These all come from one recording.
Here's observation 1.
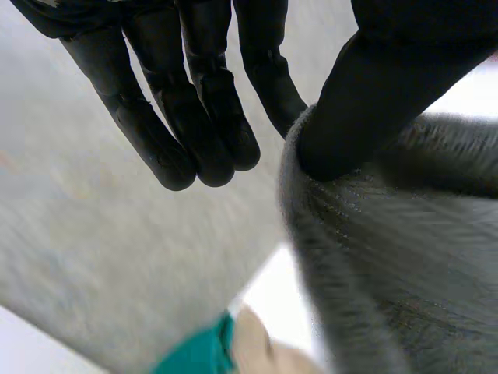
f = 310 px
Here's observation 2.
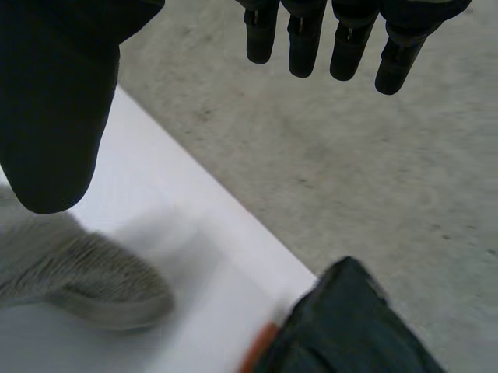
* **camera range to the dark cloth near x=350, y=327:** 22 centimetres
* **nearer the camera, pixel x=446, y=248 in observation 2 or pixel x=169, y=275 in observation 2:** Pixel x=169, y=275 in observation 2
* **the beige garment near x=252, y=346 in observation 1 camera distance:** 55 centimetres
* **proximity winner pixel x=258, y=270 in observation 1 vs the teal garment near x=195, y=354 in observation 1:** The teal garment near x=195, y=354 in observation 1
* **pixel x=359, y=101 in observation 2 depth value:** 48 centimetres
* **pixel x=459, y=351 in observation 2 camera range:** 53 centimetres
